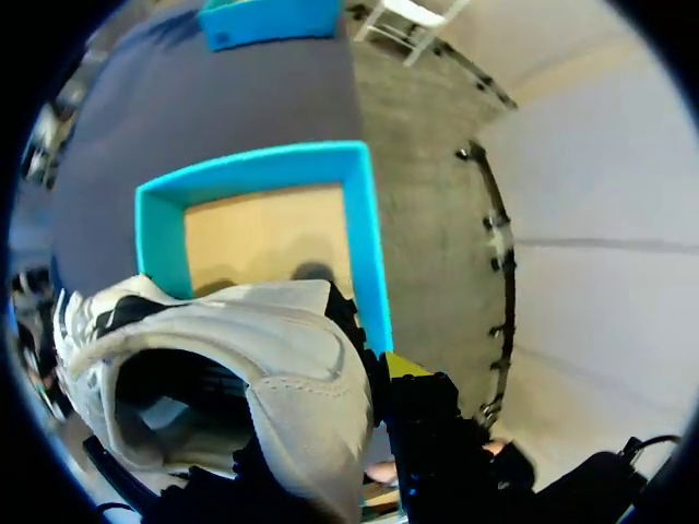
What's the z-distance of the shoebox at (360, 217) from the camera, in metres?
Depth: 0.29 metres.
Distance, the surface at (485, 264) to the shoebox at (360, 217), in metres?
About 1.44 metres apart.
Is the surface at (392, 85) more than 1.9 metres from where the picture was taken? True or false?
false
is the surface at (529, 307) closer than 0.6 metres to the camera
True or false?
false
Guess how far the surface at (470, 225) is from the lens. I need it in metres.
1.39 metres from the camera.
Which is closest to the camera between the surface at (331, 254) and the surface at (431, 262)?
The surface at (331, 254) is nearer the lens.
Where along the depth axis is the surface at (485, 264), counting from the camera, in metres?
That's 1.45 metres.
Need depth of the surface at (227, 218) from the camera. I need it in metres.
Around 0.32 metres.
